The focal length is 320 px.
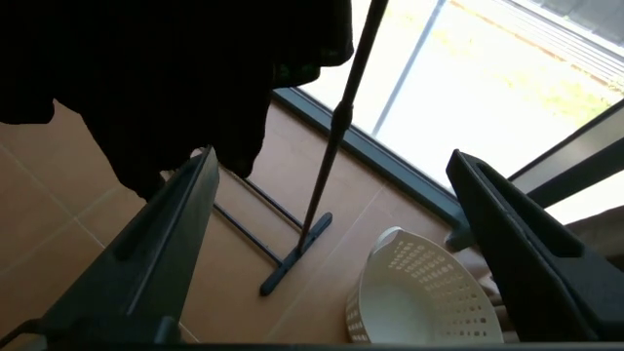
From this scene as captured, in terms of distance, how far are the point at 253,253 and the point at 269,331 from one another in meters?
0.279

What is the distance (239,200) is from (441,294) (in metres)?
0.833

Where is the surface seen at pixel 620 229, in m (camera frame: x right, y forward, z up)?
(0.782, 0.783, -0.132)

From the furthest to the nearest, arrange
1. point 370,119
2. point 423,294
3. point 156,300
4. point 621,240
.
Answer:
point 370,119, point 423,294, point 621,240, point 156,300

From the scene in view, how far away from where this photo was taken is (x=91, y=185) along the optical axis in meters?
1.212

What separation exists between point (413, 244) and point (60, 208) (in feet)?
4.131

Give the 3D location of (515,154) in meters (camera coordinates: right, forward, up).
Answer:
(0.779, 1.184, 0.086)

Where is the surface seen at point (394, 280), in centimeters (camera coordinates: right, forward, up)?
(30.6, 114.3, -37.6)

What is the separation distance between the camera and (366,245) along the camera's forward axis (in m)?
1.291

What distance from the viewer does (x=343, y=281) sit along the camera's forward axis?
47.22 inches

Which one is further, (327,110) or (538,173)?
(327,110)

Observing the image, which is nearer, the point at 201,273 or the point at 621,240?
the point at 621,240

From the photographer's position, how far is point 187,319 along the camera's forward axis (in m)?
1.048

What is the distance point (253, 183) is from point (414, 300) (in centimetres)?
78.1

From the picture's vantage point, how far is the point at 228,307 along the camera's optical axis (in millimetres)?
1089

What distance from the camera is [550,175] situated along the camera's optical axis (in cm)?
86.9

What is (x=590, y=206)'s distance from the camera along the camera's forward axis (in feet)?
3.019

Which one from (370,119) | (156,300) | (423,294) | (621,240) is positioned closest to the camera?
(156,300)

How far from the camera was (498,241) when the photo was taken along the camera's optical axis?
122 mm

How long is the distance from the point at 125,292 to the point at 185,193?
0.048m

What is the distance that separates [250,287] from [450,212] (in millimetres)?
905

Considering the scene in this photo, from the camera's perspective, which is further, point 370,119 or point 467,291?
point 370,119

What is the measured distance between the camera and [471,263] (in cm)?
132.8
